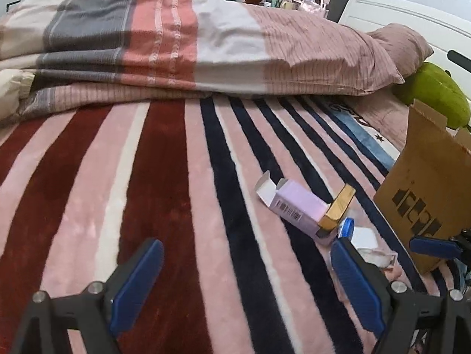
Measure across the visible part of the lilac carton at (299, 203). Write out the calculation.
Real size: about 4.5 cm
Endpoints: (288, 221), (309, 190)
Apparent size = sqrt((309 - 288)^2 + (221 - 190)^2) = 37 px
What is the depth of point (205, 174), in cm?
29.2
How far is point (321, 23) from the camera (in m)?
0.55
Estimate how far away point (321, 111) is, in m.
0.60
